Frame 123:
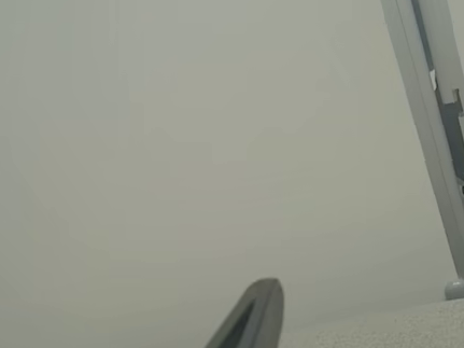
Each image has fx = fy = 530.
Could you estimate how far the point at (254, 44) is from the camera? 70.5 centimetres
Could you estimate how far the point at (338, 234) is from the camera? 75.1 centimetres
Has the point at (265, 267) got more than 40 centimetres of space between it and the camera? yes
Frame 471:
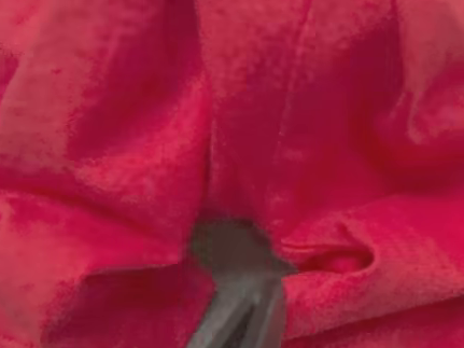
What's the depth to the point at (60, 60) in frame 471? 12.0 centimetres
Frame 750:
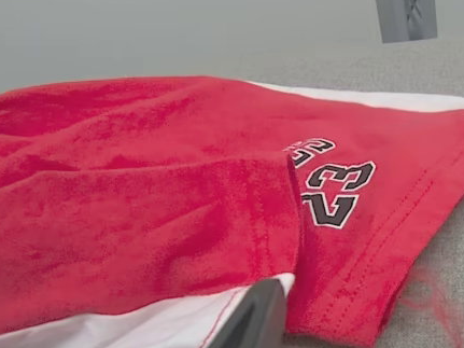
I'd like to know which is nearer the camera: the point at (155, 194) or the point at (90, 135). the point at (155, 194)
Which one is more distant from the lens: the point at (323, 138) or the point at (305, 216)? the point at (323, 138)
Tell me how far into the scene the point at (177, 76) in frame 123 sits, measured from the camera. 75.5 centimetres
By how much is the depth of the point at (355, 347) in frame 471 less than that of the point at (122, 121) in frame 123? 68.8 centimetres
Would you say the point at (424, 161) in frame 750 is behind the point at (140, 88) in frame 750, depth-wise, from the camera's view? no
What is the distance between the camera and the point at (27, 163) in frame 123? 87.7 centimetres
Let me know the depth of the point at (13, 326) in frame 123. 100.5 centimetres
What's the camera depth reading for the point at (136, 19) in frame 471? 11.5 centimetres
